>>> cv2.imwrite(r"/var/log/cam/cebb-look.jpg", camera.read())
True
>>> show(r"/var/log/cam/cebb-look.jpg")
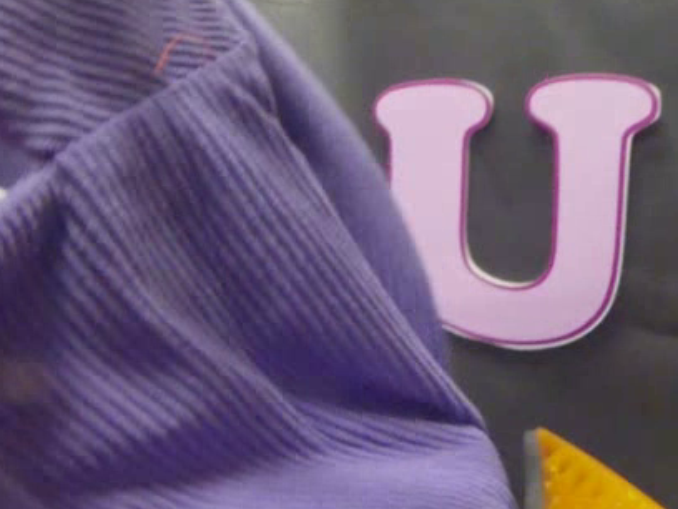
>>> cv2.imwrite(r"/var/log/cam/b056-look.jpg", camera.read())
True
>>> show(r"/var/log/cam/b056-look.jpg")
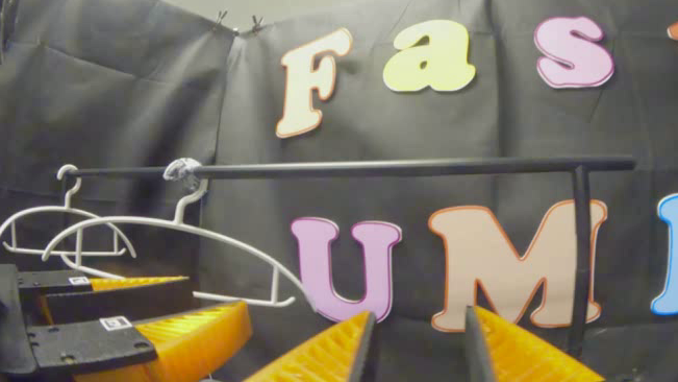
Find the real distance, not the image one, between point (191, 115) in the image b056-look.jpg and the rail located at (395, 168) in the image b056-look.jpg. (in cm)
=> 90.1 centimeters.
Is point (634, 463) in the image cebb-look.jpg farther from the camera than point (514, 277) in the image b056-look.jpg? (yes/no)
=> No.
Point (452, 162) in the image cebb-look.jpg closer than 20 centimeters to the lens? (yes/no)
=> No.
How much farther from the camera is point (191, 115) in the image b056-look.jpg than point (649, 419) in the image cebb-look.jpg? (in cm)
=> 60.4 centimeters.
